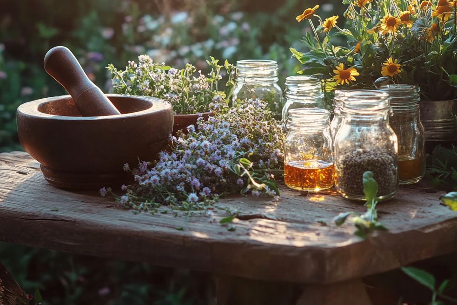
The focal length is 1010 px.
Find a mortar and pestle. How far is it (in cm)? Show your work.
Location: (90, 128)
Opposite edges: (16, 113), (165, 144)
Size in pixels = sqrt((165 - 16)^2 + (144 - 113)^2) = 152 px
True size ≈ 18.5 cm
Depth = focal length * true size / size in pixels = 1010 * 18.5 / 152 = 122.9 cm
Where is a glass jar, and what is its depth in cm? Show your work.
Location: (365, 147)
Opposite edges: (365, 199), (370, 91)
Size in pixels = sqrt((370 - 365)^2 + (199 - 91)^2) = 108 px
True size ≈ 12.4 cm
Depth = focal length * true size / size in pixels = 1010 * 12.4 / 108 = 116.0 cm
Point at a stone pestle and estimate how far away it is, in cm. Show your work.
Location: (77, 83)
Opposite edges: (49, 50), (106, 115)
Size in pixels = sqrt((106 - 49)^2 + (115 - 50)^2) = 86 px
True size ≈ 11.1 cm
Depth = focal length * true size / size in pixels = 1010 * 11.1 / 86 = 130.4 cm
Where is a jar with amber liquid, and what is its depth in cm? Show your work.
Location: (407, 131)
Opposite edges: (400, 85), (414, 183)
Size in pixels = sqrt((414 - 400)^2 + (183 - 85)^2) = 99 px
True size ≈ 11.9 cm
Depth = focal length * true size / size in pixels = 1010 * 11.9 / 99 = 121.4 cm
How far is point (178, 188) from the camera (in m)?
1.204
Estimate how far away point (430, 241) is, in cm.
110.0
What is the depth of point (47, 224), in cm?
116.7
